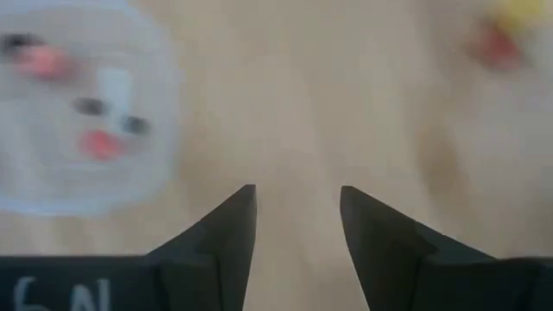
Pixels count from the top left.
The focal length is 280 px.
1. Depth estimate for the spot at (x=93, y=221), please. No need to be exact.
The distance between the lens and the spot at (x=93, y=221) is 0.26 meters.
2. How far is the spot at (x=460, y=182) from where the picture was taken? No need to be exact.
The scene depth at the spot at (x=460, y=182) is 0.29 meters.
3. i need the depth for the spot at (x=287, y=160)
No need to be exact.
In camera coordinates, the spot at (x=287, y=160) has a depth of 0.28 meters.
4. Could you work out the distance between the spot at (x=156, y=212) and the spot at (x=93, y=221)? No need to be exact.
The actual distance between the spot at (x=156, y=212) and the spot at (x=93, y=221) is close to 0.06 meters.
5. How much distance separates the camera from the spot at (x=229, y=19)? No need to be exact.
The z-distance from the camera to the spot at (x=229, y=19) is 0.27 meters.
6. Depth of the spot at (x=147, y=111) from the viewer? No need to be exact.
The spot at (x=147, y=111) sits 0.27 meters from the camera.
